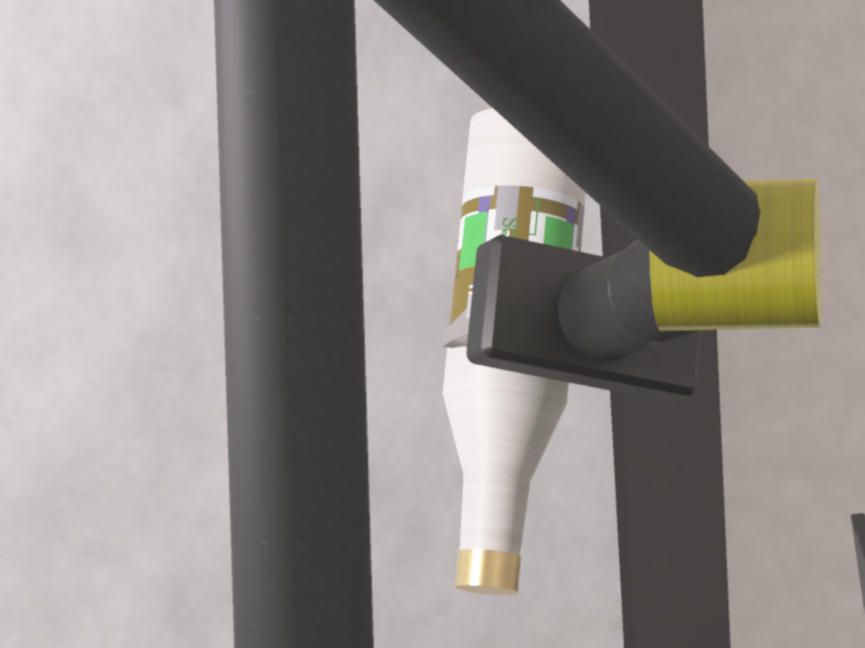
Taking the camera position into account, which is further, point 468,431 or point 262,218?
point 468,431

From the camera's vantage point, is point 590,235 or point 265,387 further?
point 590,235

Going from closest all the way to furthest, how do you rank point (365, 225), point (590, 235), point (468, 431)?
point (468, 431) → point (365, 225) → point (590, 235)

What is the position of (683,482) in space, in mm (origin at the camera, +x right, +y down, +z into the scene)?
(353, 223, 3400)

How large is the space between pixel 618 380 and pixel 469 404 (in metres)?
0.090

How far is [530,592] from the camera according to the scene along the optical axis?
1.870 meters

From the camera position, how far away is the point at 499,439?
113.7 cm

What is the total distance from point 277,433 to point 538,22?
180 mm

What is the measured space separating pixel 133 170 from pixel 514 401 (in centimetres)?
54.6

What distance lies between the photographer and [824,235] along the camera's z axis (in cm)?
336.9

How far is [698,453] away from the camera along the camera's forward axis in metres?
3.409

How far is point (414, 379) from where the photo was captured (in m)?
1.772

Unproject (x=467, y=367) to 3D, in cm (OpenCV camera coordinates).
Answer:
(1.6, 2.1, 114.4)

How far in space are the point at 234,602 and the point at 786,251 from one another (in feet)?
0.914

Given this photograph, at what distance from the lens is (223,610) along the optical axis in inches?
67.06

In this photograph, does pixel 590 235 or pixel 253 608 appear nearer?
pixel 253 608

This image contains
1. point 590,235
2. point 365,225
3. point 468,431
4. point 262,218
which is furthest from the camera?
point 590,235

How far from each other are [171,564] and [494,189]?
599mm

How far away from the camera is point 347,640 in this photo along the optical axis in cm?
76.8

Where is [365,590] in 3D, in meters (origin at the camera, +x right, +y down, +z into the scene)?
(-0.022, 0.086, 0.776)

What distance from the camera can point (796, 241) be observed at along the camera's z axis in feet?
3.059

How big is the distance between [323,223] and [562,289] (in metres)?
0.324

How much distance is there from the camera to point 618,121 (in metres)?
0.874
